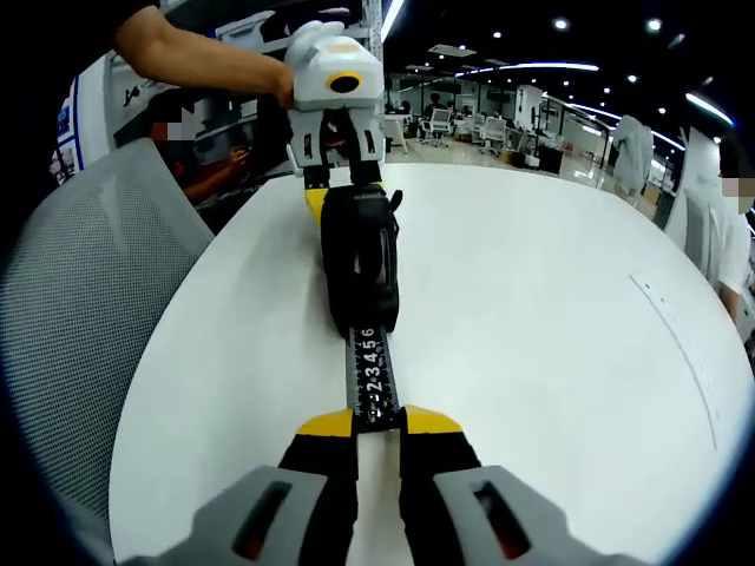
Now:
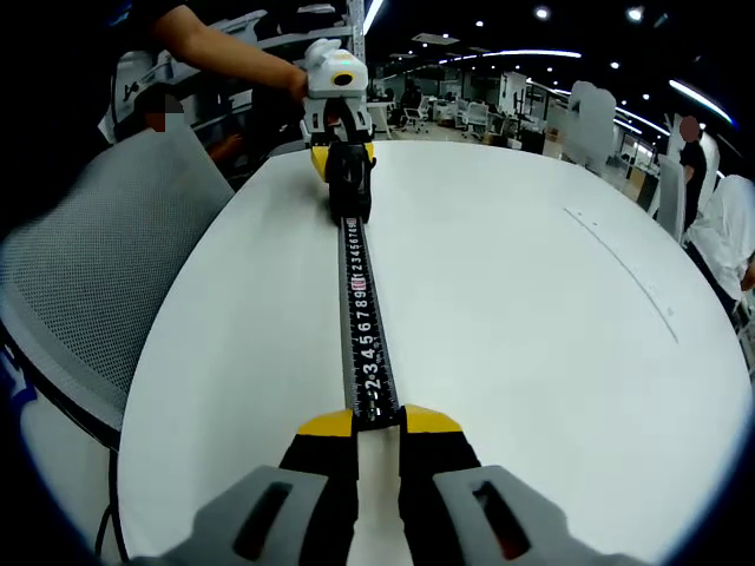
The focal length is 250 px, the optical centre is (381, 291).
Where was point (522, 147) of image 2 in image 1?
[539, 165]
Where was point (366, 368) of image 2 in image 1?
moved
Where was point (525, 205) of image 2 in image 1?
[595, 279]
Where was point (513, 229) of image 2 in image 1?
[592, 333]
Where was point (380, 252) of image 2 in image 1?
hidden
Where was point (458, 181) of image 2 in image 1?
[511, 236]
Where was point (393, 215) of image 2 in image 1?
[432, 318]
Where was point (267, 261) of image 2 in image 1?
[234, 403]
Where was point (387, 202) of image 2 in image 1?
[421, 285]
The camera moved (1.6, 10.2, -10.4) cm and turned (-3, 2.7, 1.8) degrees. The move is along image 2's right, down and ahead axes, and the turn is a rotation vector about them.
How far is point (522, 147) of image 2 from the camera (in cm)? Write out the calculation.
Match in image 1: (539, 165)
Lens distortion: too large to triangulate
Depth by eye ~ 341.7 cm
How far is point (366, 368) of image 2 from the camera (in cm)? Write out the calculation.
Match in image 1: it moved, so can't triangulate
Depth by eye ~ 13.6 cm
